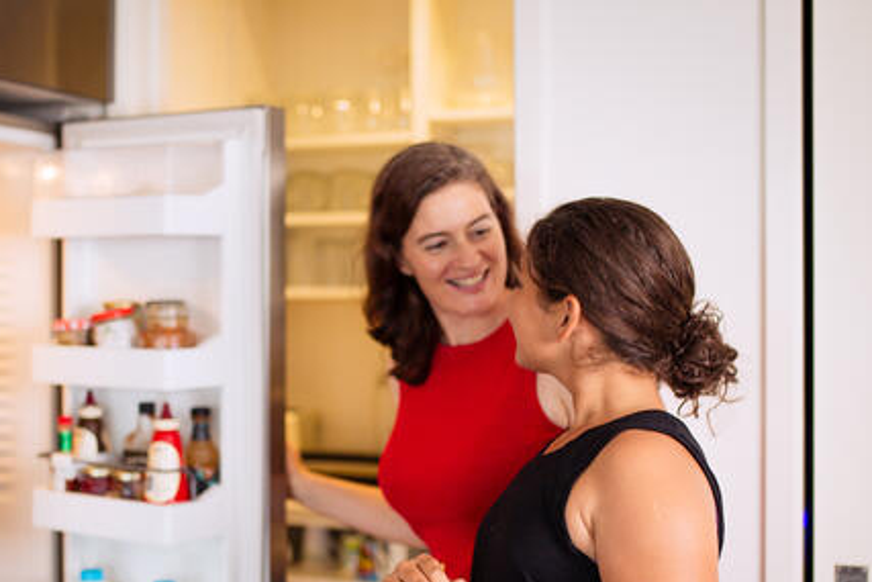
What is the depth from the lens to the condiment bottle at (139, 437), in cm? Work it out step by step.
Opposite edges: (146, 401), (131, 464)
Real span across the view ≈ 12.6 cm
Span in the image = √((146 - 131)² + (464 - 401)²) = 65 px
Focal length ≈ 1070 px
Depth = focal length × real span / span in the image = 1070 × 12.6 / 65 = 207.4 cm
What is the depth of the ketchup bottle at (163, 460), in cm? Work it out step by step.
Opposite edges: (163, 403), (167, 504)
Real span across the view ≈ 18.5 cm
Span in the image = √((167 - 163)² + (504 - 403)²) = 101 px
Depth = focal length × real span / span in the image = 1070 × 18.5 / 101 = 196.0 cm
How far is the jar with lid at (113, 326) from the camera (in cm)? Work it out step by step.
Opposite edges: (91, 326), (136, 326)
Real span across the view ≈ 8.5 cm
Span in the image = 136 - 91 = 45 px
Depth = focal length × real span / span in the image = 1070 × 8.5 / 45 = 202.1 cm
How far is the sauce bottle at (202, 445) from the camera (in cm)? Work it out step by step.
Opposite edges: (194, 406), (206, 490)
Real span across the view ≈ 16.2 cm
Span in the image = √((206 - 194)² + (490 - 406)²) = 85 px
Depth = focal length × real span / span in the image = 1070 × 16.2 / 85 = 203.9 cm
